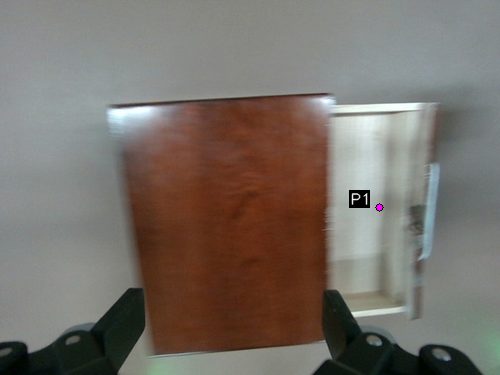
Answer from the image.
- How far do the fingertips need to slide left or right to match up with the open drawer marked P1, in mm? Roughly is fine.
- 220 millimetres to the right
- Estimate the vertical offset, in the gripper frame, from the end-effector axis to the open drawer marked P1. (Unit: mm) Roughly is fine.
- 5 millimetres up
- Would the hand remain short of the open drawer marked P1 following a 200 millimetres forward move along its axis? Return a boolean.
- true
